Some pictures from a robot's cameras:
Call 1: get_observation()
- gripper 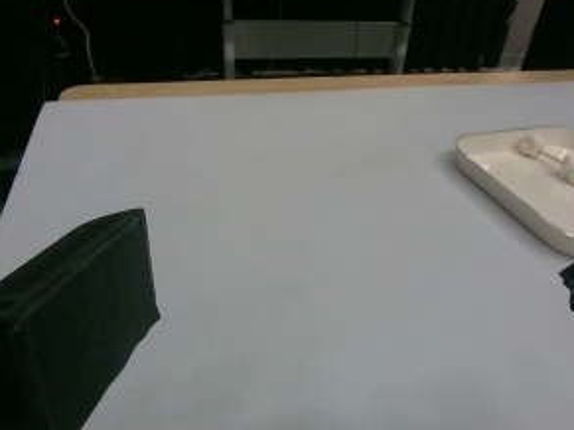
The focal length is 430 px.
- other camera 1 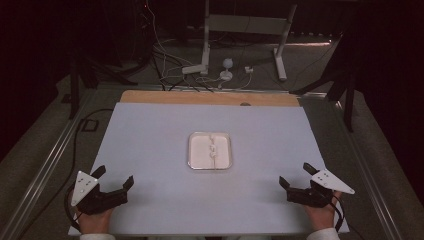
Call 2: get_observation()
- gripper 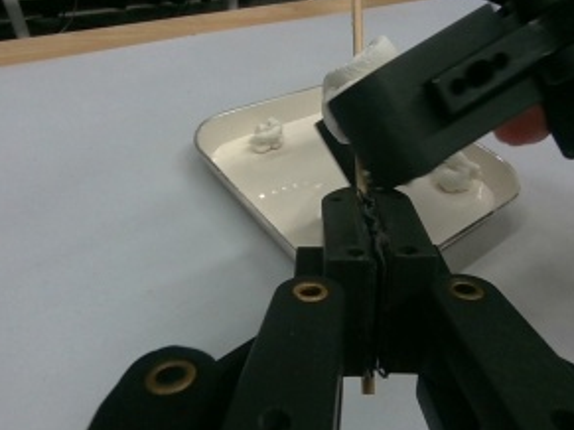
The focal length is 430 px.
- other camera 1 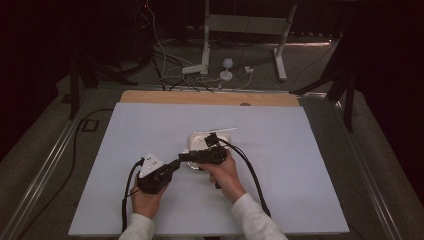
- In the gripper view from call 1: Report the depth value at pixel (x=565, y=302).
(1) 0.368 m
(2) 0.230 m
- (2)
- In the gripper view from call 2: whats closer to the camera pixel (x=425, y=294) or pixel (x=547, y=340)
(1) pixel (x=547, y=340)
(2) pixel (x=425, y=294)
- (2)
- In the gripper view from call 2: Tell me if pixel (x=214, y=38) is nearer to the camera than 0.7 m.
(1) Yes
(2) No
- (1)
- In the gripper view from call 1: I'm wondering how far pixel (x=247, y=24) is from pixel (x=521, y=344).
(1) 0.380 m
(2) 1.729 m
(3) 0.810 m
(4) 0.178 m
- (2)
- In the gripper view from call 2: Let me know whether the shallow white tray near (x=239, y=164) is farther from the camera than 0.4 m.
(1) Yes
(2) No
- (2)
